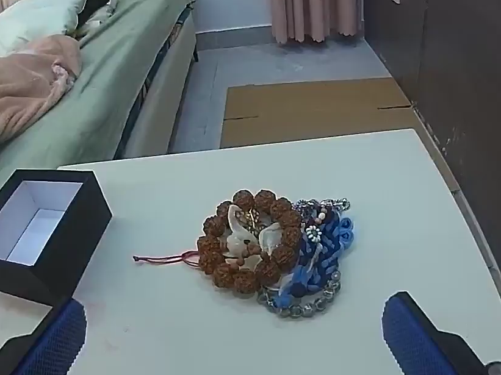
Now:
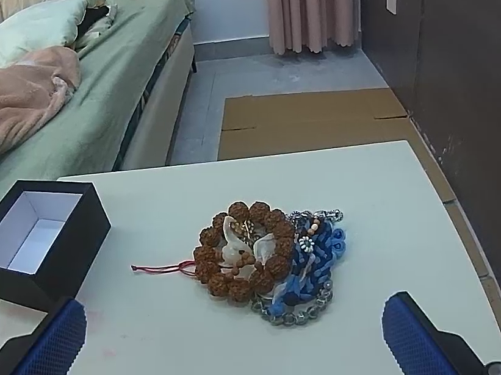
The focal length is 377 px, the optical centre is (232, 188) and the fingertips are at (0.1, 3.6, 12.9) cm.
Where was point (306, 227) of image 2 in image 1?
[312, 216]
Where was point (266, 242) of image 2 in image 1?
[272, 231]
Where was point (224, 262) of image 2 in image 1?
[229, 252]
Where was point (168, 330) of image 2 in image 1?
[171, 323]
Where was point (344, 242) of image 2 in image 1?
[352, 232]
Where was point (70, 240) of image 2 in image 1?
[70, 230]
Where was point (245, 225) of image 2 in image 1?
[250, 214]
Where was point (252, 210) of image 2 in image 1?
[258, 198]
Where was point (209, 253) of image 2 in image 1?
[213, 243]
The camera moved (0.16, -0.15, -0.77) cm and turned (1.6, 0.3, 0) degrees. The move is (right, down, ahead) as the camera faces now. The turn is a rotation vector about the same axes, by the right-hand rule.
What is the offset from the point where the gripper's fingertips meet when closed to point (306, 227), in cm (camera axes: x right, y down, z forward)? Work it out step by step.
Same point in image 1: (312, 216)
Lens distortion: small
Without the rotation = (312, 216) rotated by (-1.6, -0.3, 0) degrees = (310, 227)
Parallax in x = 310 - 306 = 4 px, too small to triangulate
Depth ~ 31.1 cm
Right of the camera = (x - centre x) * depth / focal length = (306 - 232) * 31.1 / 377 = 6.1 cm
Down from the camera = (y - centre y) * depth / focal length = (227 - 188) * 31.1 / 377 = 3.2 cm
From the fingertips = (right, down, depth) - fingertips = (6.1, 3.2, 31.1) - (0.1, 3.6, 12.9) = (6.0, -0.4, 18.2) cm
Is that point where the fingertips would close? no
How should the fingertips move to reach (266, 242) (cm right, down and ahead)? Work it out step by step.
Same point in image 1: (272, 231)
Lens distortion: small
Without the rotation = (272, 231) rotated by (-1.6, -0.3, 0) degrees = (270, 242)
Parallax in x = 270 - 266 = 4 px, too small to triangulate
Depth ~ 31.6 cm
Right of the camera = (x - centre x) * depth / focal length = (266 - 232) * 31.6 / 377 = 2.8 cm
Down from the camera = (y - centre y) * depth / focal length = (242 - 188) * 31.6 / 377 = 4.5 cm
From the fingertips = (right, down, depth) - fingertips = (2.8, 4.5, 31.6) - (0.1, 3.6, 12.9) = (2.7, 0.9, 18.7) cm
Is that point where the fingertips would close? no
